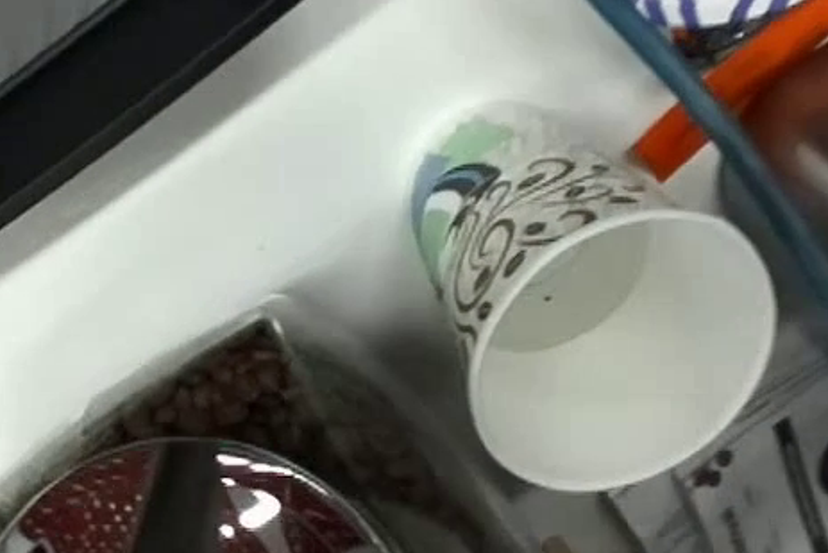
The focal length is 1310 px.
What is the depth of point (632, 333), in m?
0.413
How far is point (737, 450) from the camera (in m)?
0.528
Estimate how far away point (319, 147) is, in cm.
42.5
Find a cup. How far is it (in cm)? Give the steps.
Location: (603, 285)
Edge pixels: (546, 115), (660, 471)
Size in the image = √((660 - 546)² + (471 - 115)²) = 374 px
Real size ≈ 11.8 cm
Distance from the camera = focal length × real size / size in the image = 1310 × 11.8 / 374 = 41.3 cm
